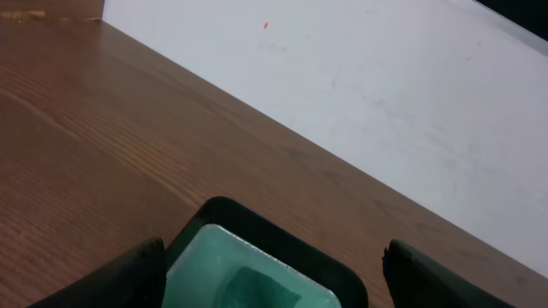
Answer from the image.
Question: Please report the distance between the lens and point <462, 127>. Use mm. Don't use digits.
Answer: Five hundred forty millimetres.

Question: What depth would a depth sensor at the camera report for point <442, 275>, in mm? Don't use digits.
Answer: Sixty-seven millimetres.

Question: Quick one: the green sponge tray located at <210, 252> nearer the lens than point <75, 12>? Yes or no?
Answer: Yes.

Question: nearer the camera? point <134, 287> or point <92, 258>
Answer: Point <134, 287>.

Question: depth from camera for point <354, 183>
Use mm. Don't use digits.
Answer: Five hundred fifty-five millimetres.

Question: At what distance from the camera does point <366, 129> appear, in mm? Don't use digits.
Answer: Five hundred eighty-five millimetres.

